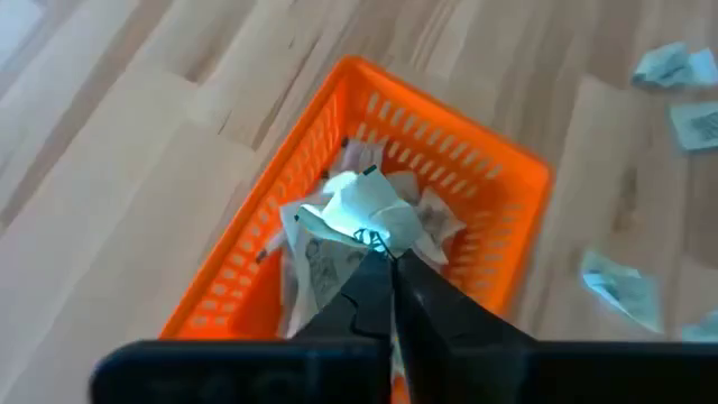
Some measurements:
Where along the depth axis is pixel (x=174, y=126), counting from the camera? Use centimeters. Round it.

around 21 centimeters

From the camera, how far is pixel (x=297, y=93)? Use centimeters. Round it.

around 22 centimeters

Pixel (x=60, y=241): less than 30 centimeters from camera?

yes

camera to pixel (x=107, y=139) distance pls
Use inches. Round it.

around 8 inches

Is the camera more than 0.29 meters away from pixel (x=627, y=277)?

no

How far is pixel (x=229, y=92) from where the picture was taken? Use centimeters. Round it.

around 22 centimeters

